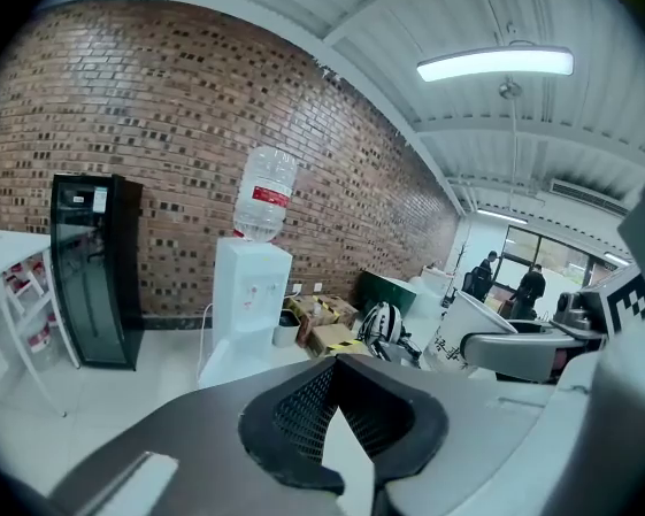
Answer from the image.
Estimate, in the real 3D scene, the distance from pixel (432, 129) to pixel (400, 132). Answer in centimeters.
50 centimeters.
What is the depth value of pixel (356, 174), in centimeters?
157 centimeters.
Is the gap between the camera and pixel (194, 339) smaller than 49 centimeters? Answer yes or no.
No.
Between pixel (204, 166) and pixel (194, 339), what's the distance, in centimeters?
119 centimeters.
